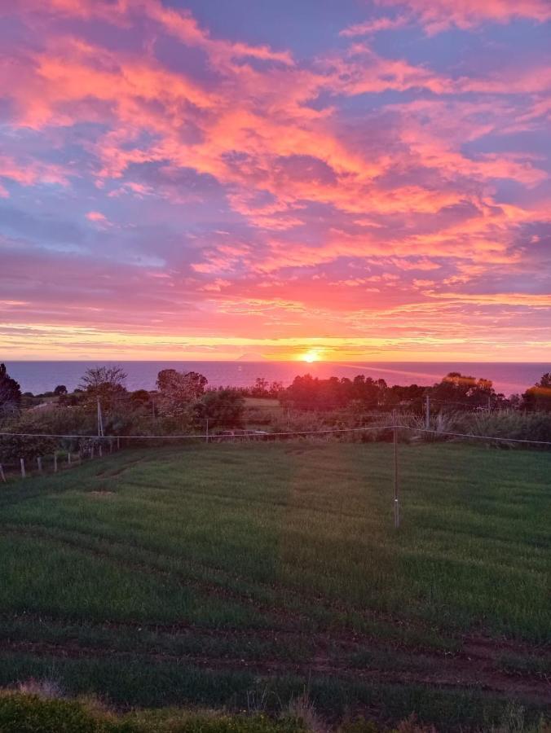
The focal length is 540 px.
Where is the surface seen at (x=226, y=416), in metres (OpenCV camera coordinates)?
(-2.47, 2.51, 27.20)

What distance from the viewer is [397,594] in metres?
6.44

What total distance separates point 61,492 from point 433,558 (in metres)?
9.23

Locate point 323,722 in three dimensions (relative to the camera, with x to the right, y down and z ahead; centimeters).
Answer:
(35, 261, 397)

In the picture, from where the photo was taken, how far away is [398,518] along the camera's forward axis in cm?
985

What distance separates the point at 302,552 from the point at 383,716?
378cm

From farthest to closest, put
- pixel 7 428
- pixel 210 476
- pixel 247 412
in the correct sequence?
1. pixel 247 412
2. pixel 7 428
3. pixel 210 476

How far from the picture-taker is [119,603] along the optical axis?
617 cm

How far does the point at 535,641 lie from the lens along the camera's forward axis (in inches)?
215

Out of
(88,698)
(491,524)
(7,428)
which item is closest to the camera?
(88,698)

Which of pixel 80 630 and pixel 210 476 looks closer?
pixel 80 630

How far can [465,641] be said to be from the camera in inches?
215

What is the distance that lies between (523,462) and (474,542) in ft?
33.3

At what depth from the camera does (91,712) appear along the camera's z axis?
137 inches

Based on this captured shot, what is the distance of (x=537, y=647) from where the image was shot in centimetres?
536

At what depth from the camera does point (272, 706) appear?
4309 millimetres

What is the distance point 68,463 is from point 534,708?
15.8 m

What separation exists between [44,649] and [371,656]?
3165mm

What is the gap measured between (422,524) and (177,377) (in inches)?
820

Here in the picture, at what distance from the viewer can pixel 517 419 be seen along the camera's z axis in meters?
21.9

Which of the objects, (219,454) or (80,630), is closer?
(80,630)

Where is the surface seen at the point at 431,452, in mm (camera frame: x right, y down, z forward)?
(5655, 3115, 19656)

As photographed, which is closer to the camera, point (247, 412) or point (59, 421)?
point (59, 421)
